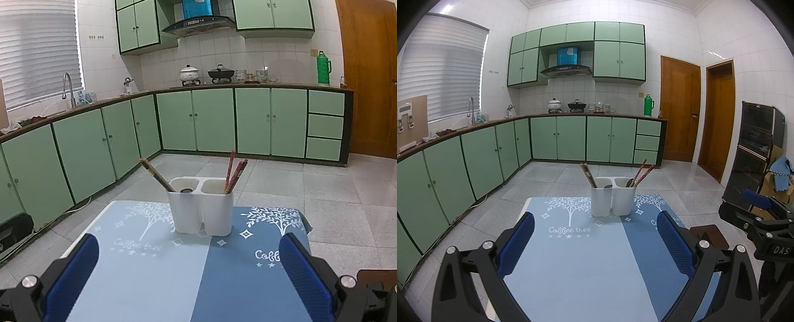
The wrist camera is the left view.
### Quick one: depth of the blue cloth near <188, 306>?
32.5cm.

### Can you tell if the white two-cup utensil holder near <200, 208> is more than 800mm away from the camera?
No.

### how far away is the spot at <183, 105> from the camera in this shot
238.8cm.

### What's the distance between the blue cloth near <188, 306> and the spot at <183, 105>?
224.4cm.

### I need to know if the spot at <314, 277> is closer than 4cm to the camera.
No.

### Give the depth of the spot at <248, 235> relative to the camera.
49.6cm.

